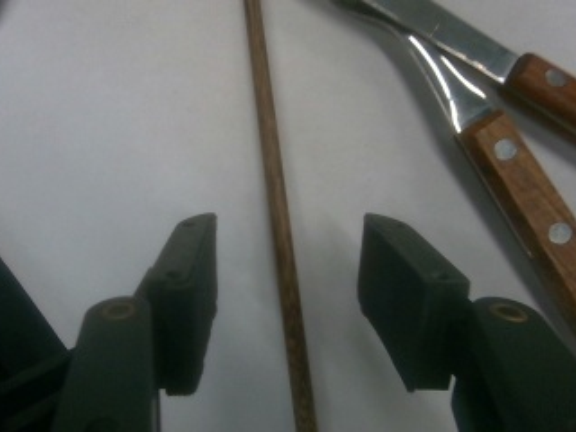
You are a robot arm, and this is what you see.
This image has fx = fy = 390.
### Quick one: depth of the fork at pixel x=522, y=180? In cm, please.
11.2 centimeters

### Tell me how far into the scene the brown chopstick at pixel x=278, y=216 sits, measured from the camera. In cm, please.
12.3 centimeters

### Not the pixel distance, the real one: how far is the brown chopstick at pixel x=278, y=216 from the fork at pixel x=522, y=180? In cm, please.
6.9 centimeters

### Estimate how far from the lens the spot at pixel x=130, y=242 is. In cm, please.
12.4 centimeters

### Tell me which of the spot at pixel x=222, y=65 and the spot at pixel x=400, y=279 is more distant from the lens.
the spot at pixel x=222, y=65

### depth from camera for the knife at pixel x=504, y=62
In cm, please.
11.8 centimeters

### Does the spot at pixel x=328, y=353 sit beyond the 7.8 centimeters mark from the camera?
yes

